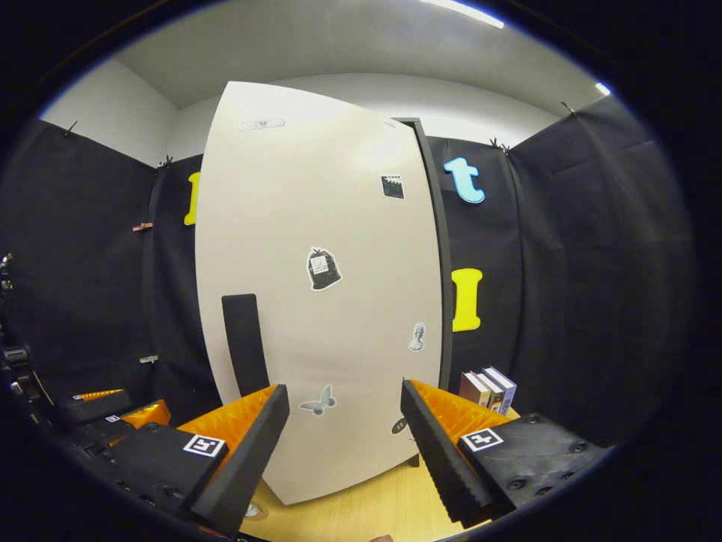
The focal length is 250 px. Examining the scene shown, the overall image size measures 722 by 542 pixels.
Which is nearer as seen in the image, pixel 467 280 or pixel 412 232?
pixel 412 232

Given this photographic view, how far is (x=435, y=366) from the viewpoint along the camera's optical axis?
38.7 cm

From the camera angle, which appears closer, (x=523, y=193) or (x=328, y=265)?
(x=328, y=265)

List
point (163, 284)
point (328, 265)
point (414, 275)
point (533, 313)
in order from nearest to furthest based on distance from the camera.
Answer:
point (328, 265), point (414, 275), point (163, 284), point (533, 313)

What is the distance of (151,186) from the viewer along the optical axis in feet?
2.078

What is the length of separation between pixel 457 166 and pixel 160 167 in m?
1.359

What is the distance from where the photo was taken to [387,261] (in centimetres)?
32.5

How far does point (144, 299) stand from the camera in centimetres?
60.7

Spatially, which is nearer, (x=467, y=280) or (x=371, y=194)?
(x=371, y=194)

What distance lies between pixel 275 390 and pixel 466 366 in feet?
3.768

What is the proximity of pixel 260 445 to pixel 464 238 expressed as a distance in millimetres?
1110

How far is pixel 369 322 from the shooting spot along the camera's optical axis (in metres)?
0.303

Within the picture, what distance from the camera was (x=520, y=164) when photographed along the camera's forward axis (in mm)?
971

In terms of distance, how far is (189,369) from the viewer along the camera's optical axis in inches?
27.16

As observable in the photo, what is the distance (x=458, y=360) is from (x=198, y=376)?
1.158m

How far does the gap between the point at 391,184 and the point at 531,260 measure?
1038 mm

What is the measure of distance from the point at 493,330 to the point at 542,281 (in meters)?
0.364

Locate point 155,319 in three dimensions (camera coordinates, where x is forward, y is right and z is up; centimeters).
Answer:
(62.4, -75.0, -20.0)

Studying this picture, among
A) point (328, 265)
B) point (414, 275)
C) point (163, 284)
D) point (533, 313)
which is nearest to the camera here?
point (328, 265)

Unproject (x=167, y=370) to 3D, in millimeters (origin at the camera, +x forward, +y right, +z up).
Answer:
(637, -754, -449)

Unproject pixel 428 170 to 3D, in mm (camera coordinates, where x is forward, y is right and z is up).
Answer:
(396, 128, 209)

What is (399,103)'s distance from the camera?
106.4cm

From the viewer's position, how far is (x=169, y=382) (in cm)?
63.3
